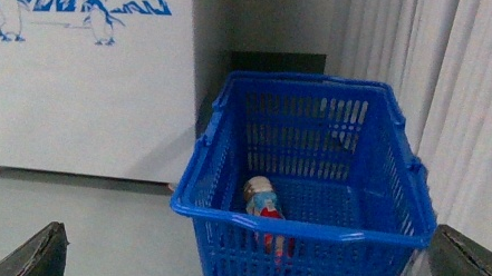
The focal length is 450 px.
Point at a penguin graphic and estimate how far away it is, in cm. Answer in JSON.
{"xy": [99, 19], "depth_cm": 73.8}
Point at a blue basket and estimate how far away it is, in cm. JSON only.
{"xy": [325, 136], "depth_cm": 92.3}
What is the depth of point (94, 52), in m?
0.773
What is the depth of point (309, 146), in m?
0.940
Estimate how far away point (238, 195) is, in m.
0.895
